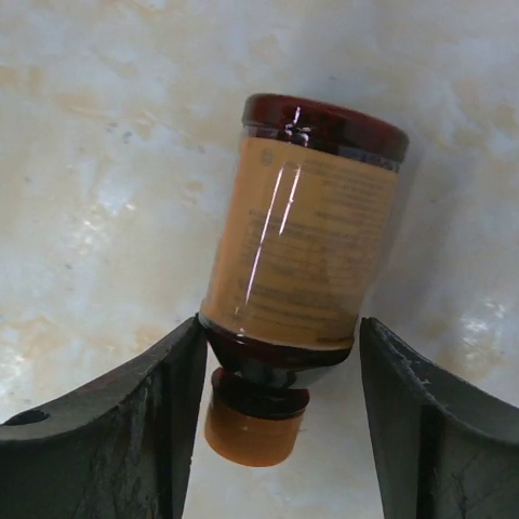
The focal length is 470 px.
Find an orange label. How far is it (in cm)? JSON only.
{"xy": [300, 245], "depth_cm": 11.8}
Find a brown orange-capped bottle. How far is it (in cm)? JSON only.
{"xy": [322, 151], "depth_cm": 11.4}
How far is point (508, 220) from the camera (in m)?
0.141
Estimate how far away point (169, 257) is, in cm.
16.7
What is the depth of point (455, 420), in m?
0.071
